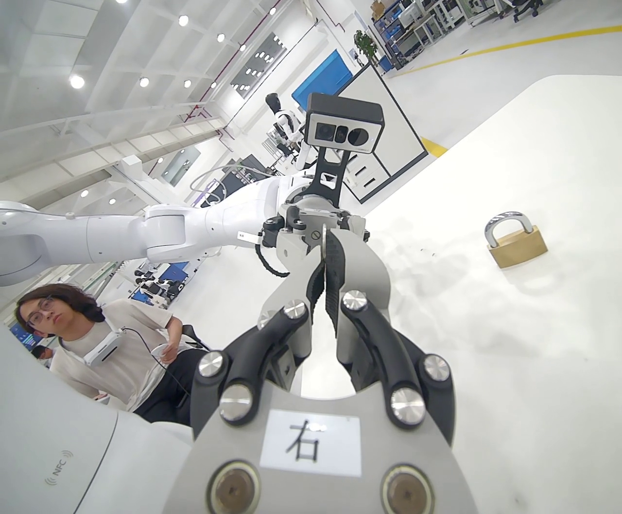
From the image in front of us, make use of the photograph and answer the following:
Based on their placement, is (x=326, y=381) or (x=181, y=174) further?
(x=181, y=174)

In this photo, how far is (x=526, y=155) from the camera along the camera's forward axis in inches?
11.73

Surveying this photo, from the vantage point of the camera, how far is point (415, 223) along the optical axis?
0.38 meters

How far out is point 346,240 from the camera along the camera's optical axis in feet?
0.34

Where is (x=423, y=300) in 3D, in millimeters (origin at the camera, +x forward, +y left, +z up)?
(274, -131, -68)

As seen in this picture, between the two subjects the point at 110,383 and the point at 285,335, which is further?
the point at 110,383

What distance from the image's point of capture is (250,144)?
554.0 centimetres

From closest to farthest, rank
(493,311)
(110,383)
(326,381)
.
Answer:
1. (493,311)
2. (326,381)
3. (110,383)

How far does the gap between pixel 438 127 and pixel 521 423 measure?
2.61 meters

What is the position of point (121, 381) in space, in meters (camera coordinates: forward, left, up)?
(1.038, 0.927, -0.667)

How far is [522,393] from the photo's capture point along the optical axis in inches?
6.13

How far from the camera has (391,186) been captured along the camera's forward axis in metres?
2.03

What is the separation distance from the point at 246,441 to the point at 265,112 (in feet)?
20.52

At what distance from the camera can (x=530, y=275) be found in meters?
0.20

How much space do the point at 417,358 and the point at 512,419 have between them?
15.6cm

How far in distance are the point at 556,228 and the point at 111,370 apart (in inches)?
62.13

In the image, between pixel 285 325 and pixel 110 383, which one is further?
pixel 110 383

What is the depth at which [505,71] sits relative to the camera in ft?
6.46

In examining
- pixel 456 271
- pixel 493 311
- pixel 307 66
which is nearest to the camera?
pixel 493 311

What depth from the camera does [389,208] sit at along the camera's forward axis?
468 mm

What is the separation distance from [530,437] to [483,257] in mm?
169

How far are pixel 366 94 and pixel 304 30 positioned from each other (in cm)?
486.7

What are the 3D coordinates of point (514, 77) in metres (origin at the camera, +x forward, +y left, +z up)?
(1.791, -1.653, 1.356)
